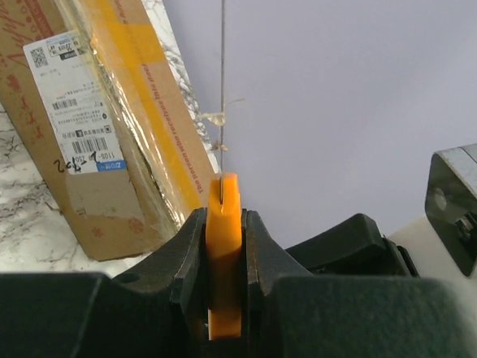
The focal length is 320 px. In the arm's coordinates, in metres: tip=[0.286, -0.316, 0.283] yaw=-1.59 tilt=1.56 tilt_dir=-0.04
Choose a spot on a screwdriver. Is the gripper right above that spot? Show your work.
Screwdriver: at (224, 209)
Where the gripper would land: (52, 266)
Offset right in the image ≈ -0.035 m (as if seen from straight overhead; perspective puts the point's pixel right of the landing spot)
Offset up in the image ≈ -0.022 m (as if seen from straight overhead; perspective puts the point's pixel above the landing spot)
Image right, in the arm's axes = (cos(yaw), sin(yaw)) = (cos(-1.59), sin(-1.59)) = (-0.019, -1.000)
Image up, in the arm's axes = (-sin(yaw), cos(yaw)) = (1.000, -0.019)
Move = offset right × image right + offset up × image up = -0.035 × (-0.019, -1.000) + (-0.022) × (1.000, -0.019) = (-0.021, 0.035) m
Target = tip + move = (0.286, -0.316) + (-0.021, 0.035) = (0.265, -0.281) m
Length of the move = √((-0.021)² + 0.035²) = 0.041 m
Lined up (within 0.02 m)? 0.041 ≥ 0.02, so no
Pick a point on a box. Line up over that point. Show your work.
Box: at (90, 96)
Where the gripper would land: (52, 266)
Offset right in the image ≈ -0.012 m (as if seen from straight overhead; perspective puts the point's pixel right of the landing spot)
Offset up in the image ≈ 0.165 m
Image right, in the arm's axes = (cos(yaw), sin(yaw)) = (cos(-1.59), sin(-1.59)) = (-0.019, -1.000)
Image up, in the arm's axes = (-sin(yaw), cos(yaw)) = (1.000, -0.019)
Move = offset right × image right + offset up × image up = -0.012 × (-0.019, -1.000) + 0.165 × (1.000, -0.019) = (0.165, 0.009) m
Target = tip + move = (0.286, -0.316) + (0.165, 0.009) = (0.451, -0.307) m
Length of the move = √(0.165² + 0.009²) = 0.165 m
Lined up before moving (within 0.02 m)? 0.165 ≥ 0.02, so no
